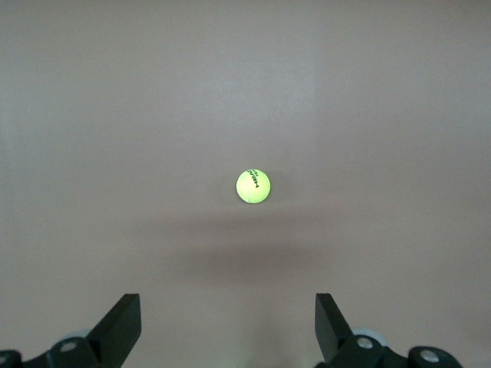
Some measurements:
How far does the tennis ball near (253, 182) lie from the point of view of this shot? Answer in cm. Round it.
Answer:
Approximately 56 cm.
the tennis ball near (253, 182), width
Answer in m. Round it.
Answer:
Approximately 0.06 m.
